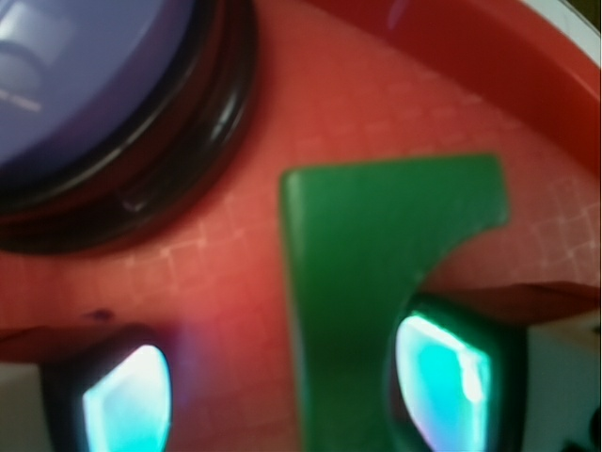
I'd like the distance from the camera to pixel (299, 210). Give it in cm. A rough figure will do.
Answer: 7 centimeters
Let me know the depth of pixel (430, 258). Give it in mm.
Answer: 66 millimeters
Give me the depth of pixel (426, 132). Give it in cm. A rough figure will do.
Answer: 7 centimeters
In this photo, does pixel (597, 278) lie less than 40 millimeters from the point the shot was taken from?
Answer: no
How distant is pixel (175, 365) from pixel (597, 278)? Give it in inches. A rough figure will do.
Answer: 4 inches
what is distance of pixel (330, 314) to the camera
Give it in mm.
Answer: 64 millimeters
